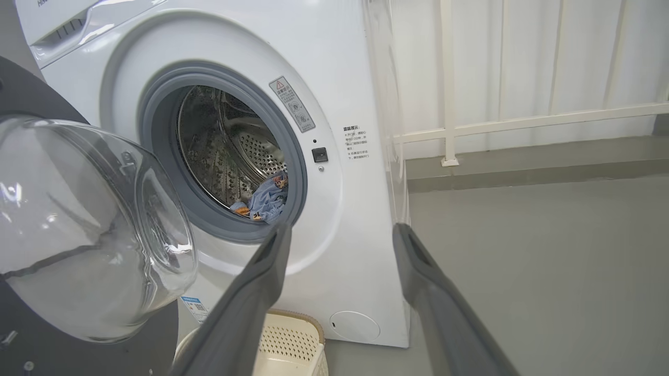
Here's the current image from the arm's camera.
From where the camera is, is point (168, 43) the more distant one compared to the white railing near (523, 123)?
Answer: nope
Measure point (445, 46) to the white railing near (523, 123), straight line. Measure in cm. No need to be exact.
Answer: Around 42 cm, point to point.
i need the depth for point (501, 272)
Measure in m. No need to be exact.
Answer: 0.64 m or so.
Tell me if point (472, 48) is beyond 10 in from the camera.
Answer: yep
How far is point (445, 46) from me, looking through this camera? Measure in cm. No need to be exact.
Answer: Roughly 89 cm from the viewpoint.
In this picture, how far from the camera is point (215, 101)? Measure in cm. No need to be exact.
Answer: Maybe 66 cm.
